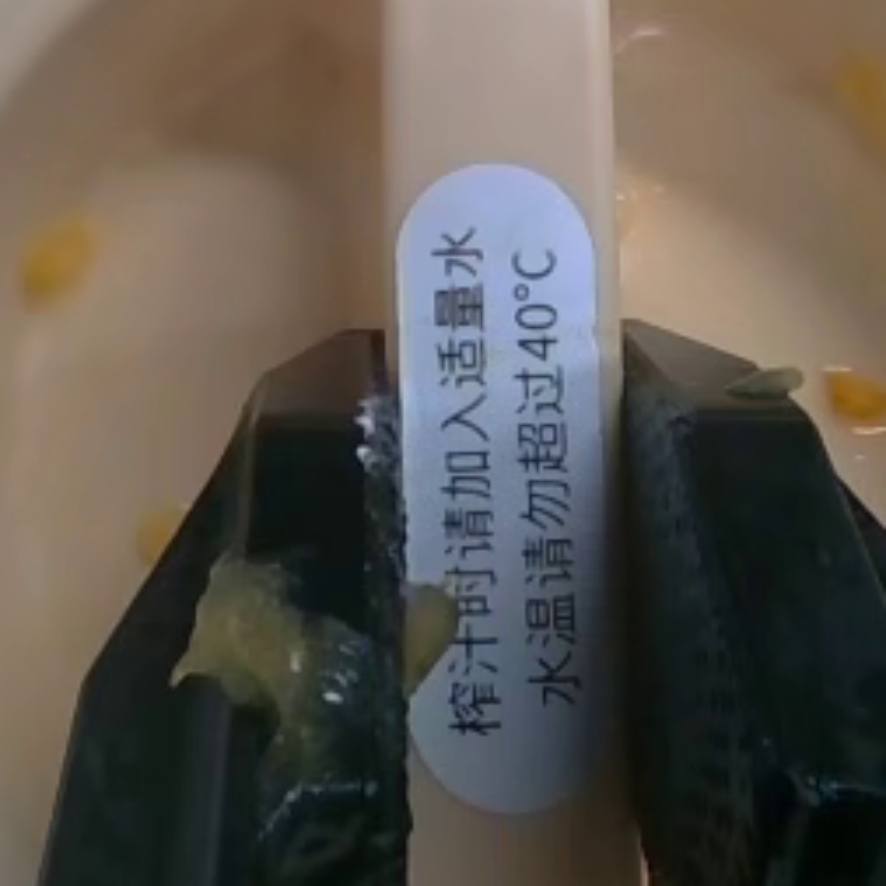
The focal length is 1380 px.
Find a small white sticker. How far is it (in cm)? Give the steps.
Position in the image: (506, 485)
Edge pixels: (494, 165), (516, 809)
Span in pixels = sqrt((516 - 494)**2 + (809 - 165)**2) = 644 px
Actual span ~ 4.1 cm
Depth = focal length * actual span / span in pixels = 1380 * 4.1 / 644 = 8.8 cm
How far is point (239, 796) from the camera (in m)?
0.06
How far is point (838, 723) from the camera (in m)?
0.06
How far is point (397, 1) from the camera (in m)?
0.10
